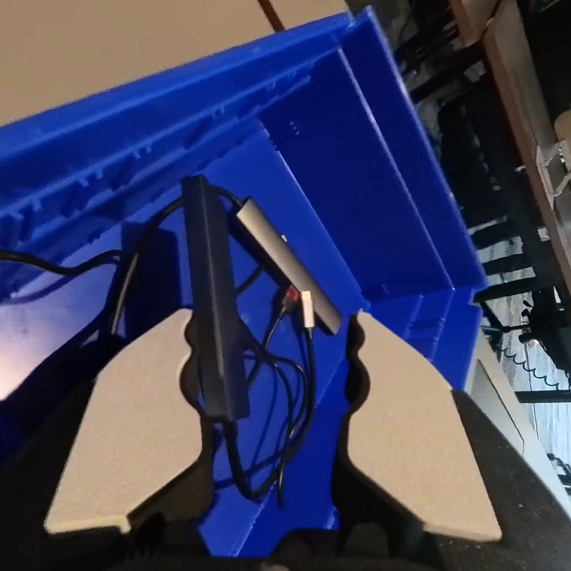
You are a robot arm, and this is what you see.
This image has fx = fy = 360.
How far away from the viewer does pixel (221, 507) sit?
The estimated depth of pixel (221, 507) from the camera is 194 mm.

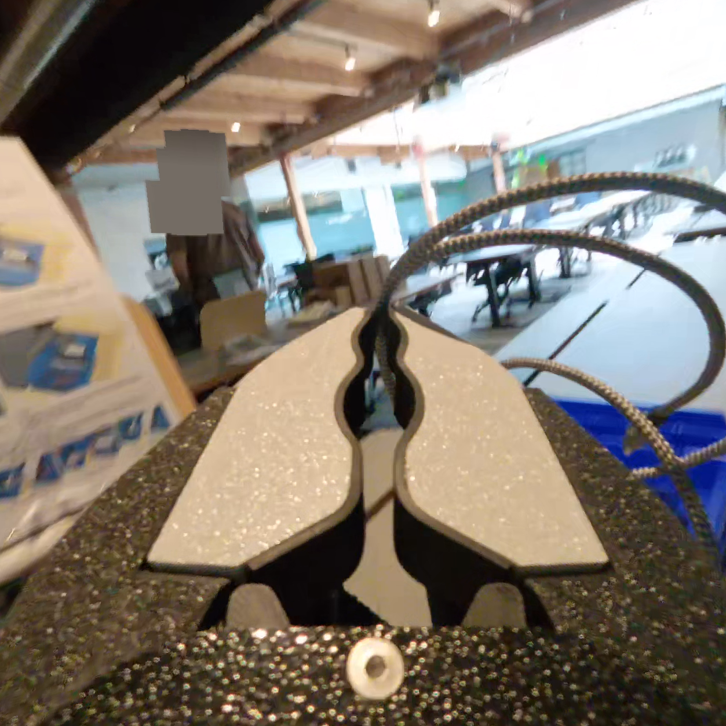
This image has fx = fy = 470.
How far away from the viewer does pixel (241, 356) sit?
The estimated depth of pixel (241, 356) from the camera is 2091 mm.

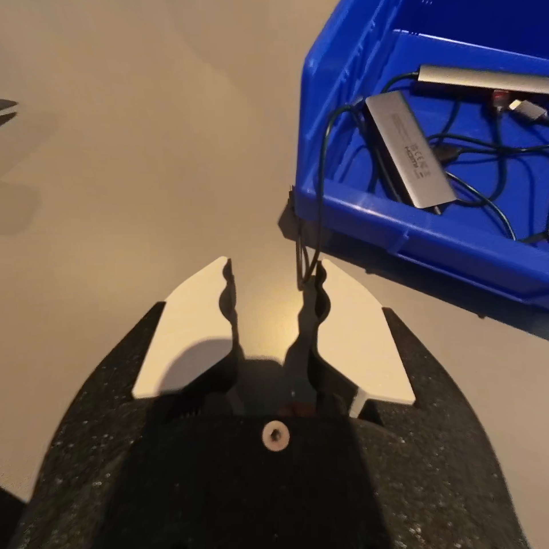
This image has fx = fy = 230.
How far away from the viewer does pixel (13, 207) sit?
The estimated depth of pixel (13, 207) from the camera is 194 mm.

